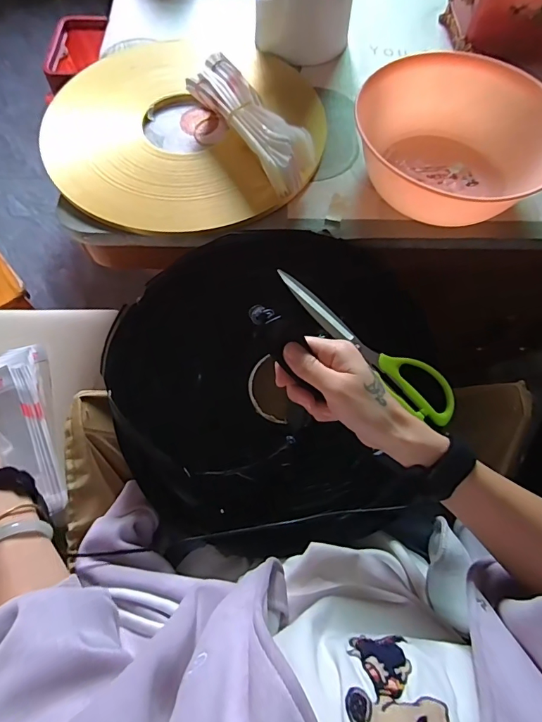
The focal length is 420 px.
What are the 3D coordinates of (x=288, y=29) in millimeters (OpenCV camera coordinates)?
(26, -495, 633)

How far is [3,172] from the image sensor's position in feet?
4.299

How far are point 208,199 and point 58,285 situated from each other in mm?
785

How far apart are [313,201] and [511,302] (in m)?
0.425

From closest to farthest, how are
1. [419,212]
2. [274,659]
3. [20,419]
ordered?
1. [274,659]
2. [419,212]
3. [20,419]

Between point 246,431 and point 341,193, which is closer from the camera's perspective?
point 246,431

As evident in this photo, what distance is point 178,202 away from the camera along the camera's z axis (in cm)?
52.4

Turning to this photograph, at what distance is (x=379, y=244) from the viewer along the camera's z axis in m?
0.529

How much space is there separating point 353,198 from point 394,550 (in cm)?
41.6

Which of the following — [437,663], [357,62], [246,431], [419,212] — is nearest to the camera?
[437,663]

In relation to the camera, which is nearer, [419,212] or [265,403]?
[265,403]

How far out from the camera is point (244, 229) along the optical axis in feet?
1.680

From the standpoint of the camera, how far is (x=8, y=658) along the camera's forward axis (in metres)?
0.258

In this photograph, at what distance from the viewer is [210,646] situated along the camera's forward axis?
0.277 m

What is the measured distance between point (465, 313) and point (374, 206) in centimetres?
35.4

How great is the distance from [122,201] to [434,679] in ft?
1.790

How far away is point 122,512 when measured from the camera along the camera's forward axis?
455mm

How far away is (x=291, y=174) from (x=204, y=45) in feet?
1.191

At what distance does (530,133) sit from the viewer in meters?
0.515

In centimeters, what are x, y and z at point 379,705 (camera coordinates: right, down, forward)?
(6.3, 19.9, 24.6)

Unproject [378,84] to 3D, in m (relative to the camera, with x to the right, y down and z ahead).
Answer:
(0.132, -0.342, 0.524)

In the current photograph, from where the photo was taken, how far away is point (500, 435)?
19.72 inches

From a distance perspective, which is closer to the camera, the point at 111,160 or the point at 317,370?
the point at 317,370
